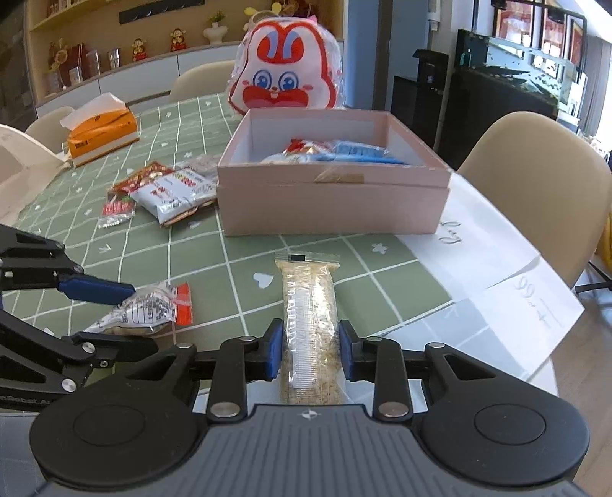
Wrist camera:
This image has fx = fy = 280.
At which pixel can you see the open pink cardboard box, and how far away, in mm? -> (x=332, y=202), 229 millimetres
